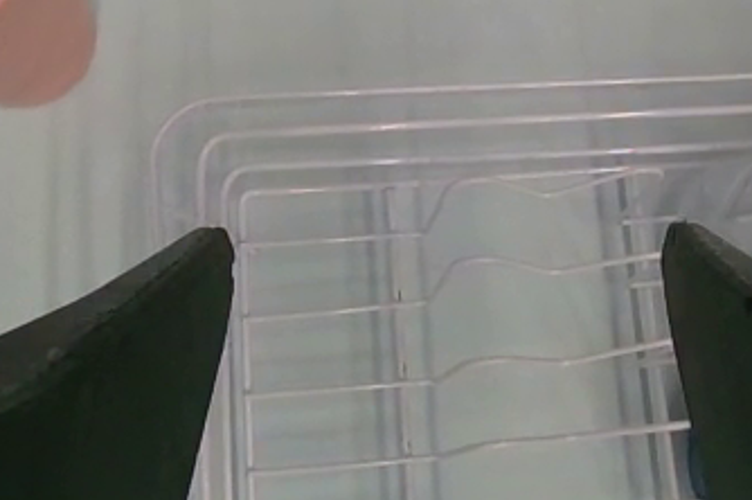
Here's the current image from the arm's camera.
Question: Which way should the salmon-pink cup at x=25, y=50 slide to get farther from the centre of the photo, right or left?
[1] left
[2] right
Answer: 1

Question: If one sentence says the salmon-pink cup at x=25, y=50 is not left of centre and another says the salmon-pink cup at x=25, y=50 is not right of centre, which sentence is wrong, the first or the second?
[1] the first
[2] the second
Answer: 1

